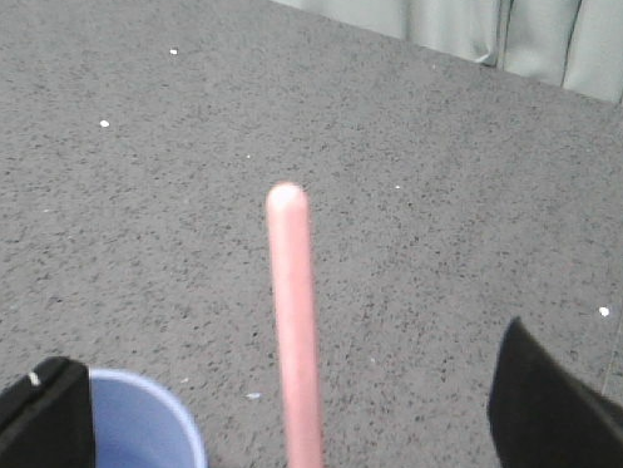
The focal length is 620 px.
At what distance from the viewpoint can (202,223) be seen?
40.4cm

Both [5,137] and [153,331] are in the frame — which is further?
[5,137]

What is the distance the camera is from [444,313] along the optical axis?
1.204 ft

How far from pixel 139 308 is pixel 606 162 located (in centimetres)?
35.7

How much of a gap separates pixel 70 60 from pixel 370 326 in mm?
364

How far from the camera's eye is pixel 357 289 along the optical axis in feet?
1.231

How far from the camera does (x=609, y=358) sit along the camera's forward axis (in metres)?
0.354

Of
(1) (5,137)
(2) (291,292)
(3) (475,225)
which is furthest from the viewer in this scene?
(1) (5,137)

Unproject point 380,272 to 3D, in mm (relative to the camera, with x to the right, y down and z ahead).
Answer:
(43, 24, 386)

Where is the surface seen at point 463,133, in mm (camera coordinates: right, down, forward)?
(119, -79, 494)

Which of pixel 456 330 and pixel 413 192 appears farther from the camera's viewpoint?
pixel 413 192

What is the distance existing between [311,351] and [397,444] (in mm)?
196

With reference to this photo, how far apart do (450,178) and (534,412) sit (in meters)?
0.367

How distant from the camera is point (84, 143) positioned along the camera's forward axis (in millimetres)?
454

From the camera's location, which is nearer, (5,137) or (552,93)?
(5,137)

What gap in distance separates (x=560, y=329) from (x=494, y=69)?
0.285m

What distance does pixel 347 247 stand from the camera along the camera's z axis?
39.9cm

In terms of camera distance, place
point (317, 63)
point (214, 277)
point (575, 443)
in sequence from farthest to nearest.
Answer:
1. point (317, 63)
2. point (214, 277)
3. point (575, 443)

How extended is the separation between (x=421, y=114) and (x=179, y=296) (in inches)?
10.26

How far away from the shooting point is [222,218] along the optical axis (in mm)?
409

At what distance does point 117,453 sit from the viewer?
9.00 inches

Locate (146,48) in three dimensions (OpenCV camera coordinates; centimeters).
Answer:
(-15.1, -16.9, 55.5)

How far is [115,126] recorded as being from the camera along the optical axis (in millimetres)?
471
